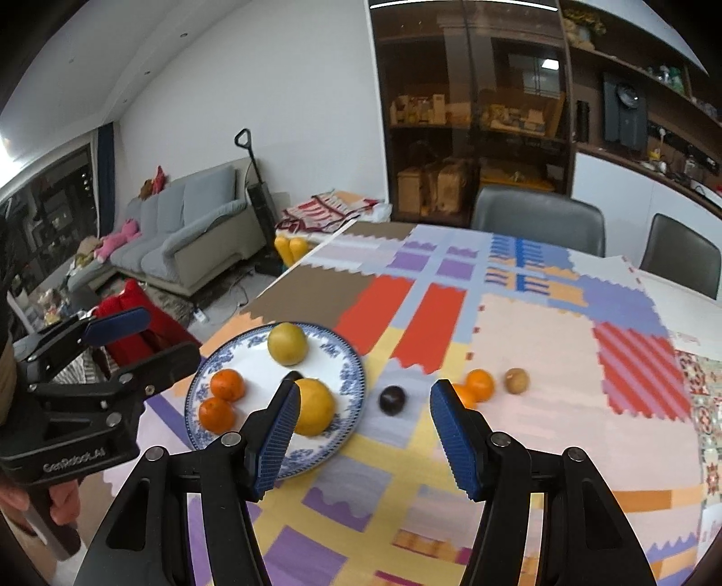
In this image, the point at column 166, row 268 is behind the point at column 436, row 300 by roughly 110.2 cm.
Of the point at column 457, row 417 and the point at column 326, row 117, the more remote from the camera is the point at column 326, row 117.
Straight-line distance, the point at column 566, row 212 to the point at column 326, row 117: 152.3 cm.
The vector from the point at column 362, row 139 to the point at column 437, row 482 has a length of 172.2 cm.
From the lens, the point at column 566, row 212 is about 53.3 cm away.
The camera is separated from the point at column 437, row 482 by 20.6 cm.
